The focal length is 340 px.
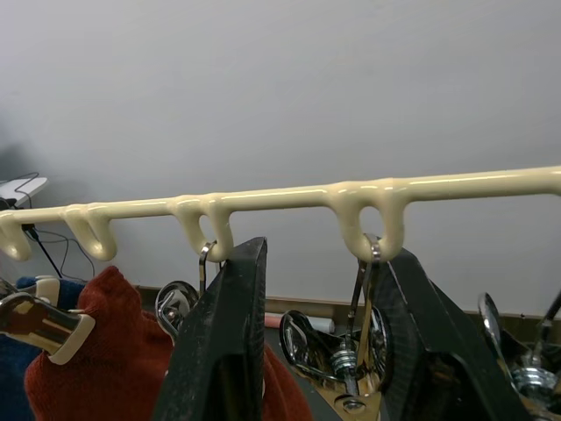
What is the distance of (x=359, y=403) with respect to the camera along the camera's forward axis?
3.80 inches

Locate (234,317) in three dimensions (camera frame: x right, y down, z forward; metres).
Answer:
(-0.009, 0.021, 0.065)

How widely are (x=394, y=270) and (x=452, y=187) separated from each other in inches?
0.85

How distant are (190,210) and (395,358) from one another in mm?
58

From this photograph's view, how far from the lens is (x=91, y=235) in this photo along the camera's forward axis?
98mm

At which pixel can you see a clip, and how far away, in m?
[359,347], 0.091 m

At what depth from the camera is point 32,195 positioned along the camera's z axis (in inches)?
35.76

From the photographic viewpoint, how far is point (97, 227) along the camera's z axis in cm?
9.5

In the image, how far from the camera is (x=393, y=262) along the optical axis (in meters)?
0.078

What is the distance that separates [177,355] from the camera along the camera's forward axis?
0.063 m

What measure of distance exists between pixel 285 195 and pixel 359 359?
0.159 ft

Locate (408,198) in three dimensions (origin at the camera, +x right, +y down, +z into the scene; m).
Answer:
(0.027, -0.002, 0.072)

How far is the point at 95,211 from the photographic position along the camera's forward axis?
0.309ft

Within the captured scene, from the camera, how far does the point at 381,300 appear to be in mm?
81
